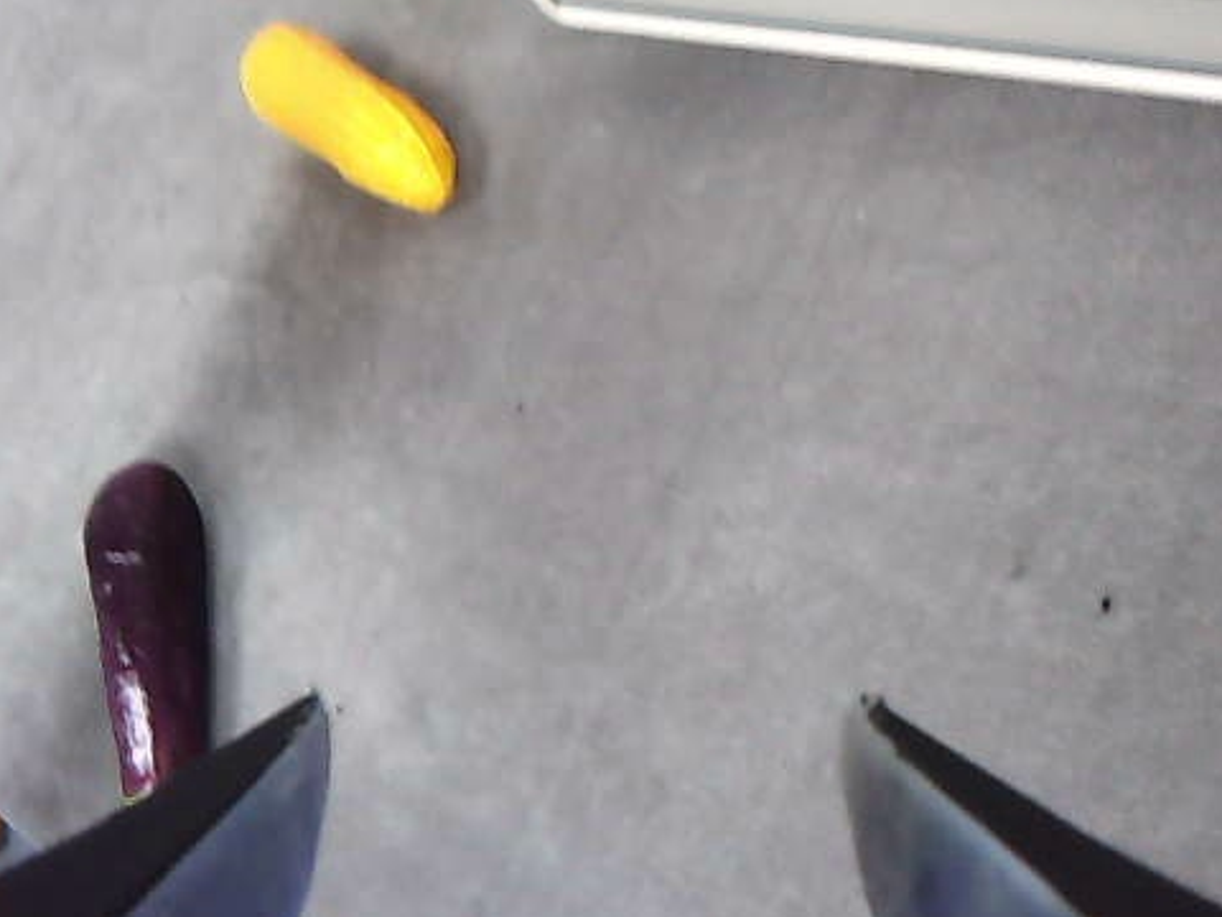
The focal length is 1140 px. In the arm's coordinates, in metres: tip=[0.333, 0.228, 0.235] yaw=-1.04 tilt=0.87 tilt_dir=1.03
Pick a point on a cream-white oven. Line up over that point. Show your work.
Cream-white oven: pixel (912, 8)
Going straight down, the gripper lands at: (993, 853)
Offset right in the picture: about 0.015 m, after correcting for the viewing angle (in raw pixels, the point is left of the landing spot)
Offset up in the picture: about 0.225 m
Picture right, in the arm's axes = (cos(yaw), sin(yaw)) = (cos(-1.04), sin(-1.04)) = (0.506, -0.862)
Picture up, in the arm's axes = (-sin(yaw), cos(yaw)) = (0.862, 0.506)
Move = offset right * picture right + offset up * picture up = 0.015 * (0.506, -0.862) + 0.225 * (0.862, 0.506) = (0.202, 0.101) m
Goal = tip + move = (0.333, 0.228) + (0.202, 0.101) = (0.535, 0.329) m
Distance to move = sqrt(0.202^2 + 0.101^2) = 0.226 m
Lined up before the move (within 0.02 m)? 0.226 >= 0.02, so no
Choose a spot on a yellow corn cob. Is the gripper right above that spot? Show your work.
Yellow corn cob: pixel (350, 120)
Going straight down, the gripper lands at: (993, 853)
Offset right in the picture: about -0.208 m
Offset up in the picture: about 0.281 m
Picture right, in the arm's axes = (cos(yaw), sin(yaw)) = (cos(-1.04), sin(-1.04)) = (0.506, -0.862)
Picture up, in the arm's axes = (-sin(yaw), cos(yaw)) = (0.862, 0.506)
Move = offset right * picture right + offset up * picture up = -0.208 * (0.506, -0.862) + 0.281 * (0.862, 0.506) = (0.137, 0.321) m
Goal = tip + move = (0.333, 0.228) + (0.137, 0.321) = (0.470, 0.549) m
Distance to move = sqrt(0.137^2 + 0.321^2) = 0.349 m
Lined up (within 0.02 m)? 0.349 >= 0.02, so no
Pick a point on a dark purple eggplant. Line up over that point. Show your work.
Dark purple eggplant: pixel (146, 620)
Going straight down, the gripper lands at: (993, 853)
Offset right in the picture: about -0.310 m
Offset up in the picture: about 0.093 m
Picture right, in the arm's axes = (cos(yaw), sin(yaw)) = (cos(-1.04), sin(-1.04)) = (0.506, -0.862)
Picture up, in the arm's axes = (-sin(yaw), cos(yaw)) = (0.862, 0.506)
Move = offset right * picture right + offset up * picture up = -0.310 * (0.506, -0.862) + 0.093 * (0.862, 0.506) = (-0.077, 0.314) m
Goal = tip + move = (0.333, 0.228) + (-0.077, 0.314) = (0.256, 0.542) m
Distance to move = sqrt((-0.077)^2 + 0.314^2) = 0.323 m
Lined up before the move (within 0.02 m)? 0.323 >= 0.02, so no
